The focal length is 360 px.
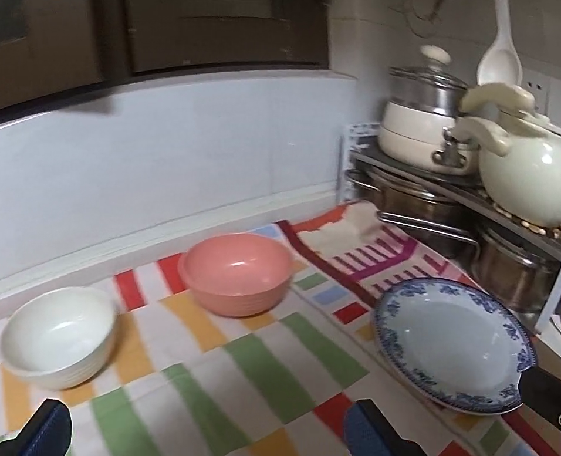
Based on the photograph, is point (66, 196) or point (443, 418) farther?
point (66, 196)

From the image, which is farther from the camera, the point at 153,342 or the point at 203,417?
the point at 153,342

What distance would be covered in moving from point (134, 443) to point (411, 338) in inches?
11.24

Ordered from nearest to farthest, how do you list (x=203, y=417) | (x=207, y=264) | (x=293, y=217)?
(x=203, y=417) → (x=207, y=264) → (x=293, y=217)

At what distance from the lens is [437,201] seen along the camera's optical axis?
458 millimetres

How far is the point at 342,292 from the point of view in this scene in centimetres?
41.9

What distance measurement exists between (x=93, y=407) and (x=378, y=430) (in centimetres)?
26.9

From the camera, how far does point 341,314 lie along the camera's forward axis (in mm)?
382

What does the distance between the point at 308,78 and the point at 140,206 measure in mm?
296

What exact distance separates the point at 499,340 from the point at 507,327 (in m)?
0.03

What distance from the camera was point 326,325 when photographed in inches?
14.40

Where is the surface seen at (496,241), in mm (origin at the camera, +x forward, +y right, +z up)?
(402, 278, -2)

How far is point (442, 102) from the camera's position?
1.458ft

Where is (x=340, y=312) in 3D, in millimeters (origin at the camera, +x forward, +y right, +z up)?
(386, 68, -90)

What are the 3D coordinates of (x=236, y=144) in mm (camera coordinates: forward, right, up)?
(466, -54, 111)

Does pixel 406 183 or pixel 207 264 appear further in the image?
pixel 406 183

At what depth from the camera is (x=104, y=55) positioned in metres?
0.37

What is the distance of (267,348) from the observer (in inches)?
13.05

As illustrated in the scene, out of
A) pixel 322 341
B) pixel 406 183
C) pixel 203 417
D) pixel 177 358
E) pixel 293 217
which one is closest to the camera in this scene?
pixel 203 417

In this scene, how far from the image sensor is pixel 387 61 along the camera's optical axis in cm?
56.5

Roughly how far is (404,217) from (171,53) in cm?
36.9

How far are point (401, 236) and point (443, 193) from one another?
0.10 m

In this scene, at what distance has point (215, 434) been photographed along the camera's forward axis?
0.793 feet
